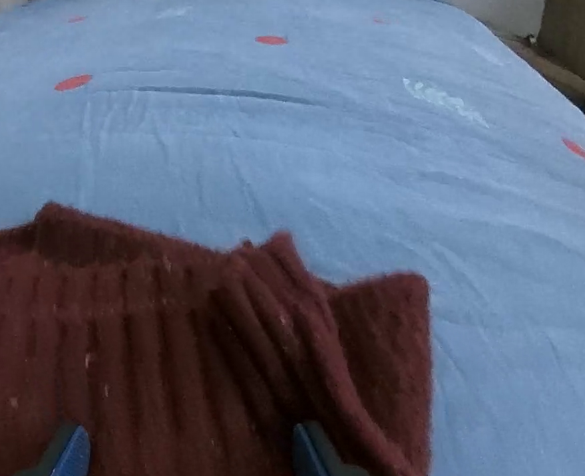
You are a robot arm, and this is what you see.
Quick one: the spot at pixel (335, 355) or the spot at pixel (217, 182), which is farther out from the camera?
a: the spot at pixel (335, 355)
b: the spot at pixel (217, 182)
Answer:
b
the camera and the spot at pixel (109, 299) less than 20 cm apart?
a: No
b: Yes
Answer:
b
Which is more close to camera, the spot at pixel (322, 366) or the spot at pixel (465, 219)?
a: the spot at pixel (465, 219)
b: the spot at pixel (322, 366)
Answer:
b
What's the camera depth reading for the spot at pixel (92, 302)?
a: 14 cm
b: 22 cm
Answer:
a
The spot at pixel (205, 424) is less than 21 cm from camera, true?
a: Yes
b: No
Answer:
a
